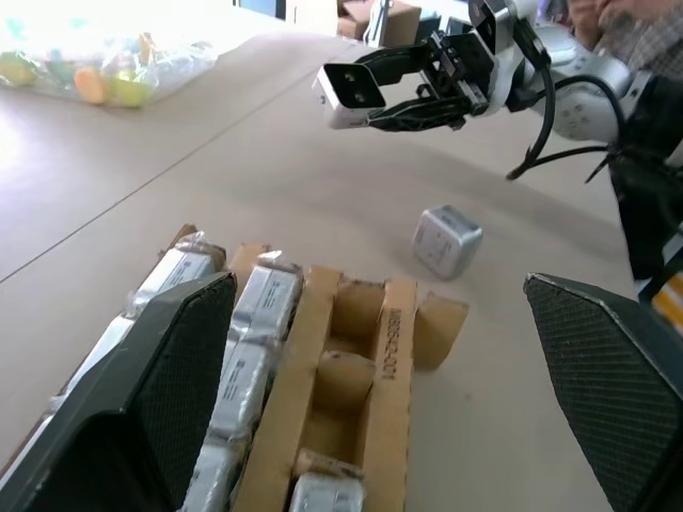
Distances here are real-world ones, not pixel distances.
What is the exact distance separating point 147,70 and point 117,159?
0.108 meters

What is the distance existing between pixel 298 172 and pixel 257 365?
0.707ft

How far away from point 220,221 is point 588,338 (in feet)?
0.828

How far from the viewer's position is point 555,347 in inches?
3.45

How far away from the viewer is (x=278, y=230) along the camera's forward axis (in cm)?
29.2

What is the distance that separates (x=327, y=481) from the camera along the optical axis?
0.140m

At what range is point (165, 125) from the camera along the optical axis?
371 mm

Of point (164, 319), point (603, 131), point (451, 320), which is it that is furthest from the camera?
point (603, 131)

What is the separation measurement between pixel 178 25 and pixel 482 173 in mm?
381

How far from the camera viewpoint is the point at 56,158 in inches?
12.15

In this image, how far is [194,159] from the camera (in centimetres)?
34.1

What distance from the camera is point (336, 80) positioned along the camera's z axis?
27.7cm

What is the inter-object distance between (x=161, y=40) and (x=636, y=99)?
0.430 metres

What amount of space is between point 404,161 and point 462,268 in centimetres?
14.3

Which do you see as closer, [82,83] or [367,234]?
[367,234]

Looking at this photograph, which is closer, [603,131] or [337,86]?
[337,86]

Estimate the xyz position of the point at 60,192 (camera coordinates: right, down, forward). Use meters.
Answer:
(-0.191, -0.044, 0.282)

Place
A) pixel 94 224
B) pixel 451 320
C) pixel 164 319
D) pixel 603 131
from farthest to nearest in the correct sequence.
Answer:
pixel 603 131 → pixel 94 224 → pixel 451 320 → pixel 164 319

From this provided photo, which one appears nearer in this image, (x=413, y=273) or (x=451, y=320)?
(x=451, y=320)

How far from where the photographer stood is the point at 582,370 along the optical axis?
0.078 meters

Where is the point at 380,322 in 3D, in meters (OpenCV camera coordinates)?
(0.019, 0.032, 0.205)

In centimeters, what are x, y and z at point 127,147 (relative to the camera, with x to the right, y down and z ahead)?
(-17.2, -8.9, 33.6)

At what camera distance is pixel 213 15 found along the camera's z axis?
0.581 m
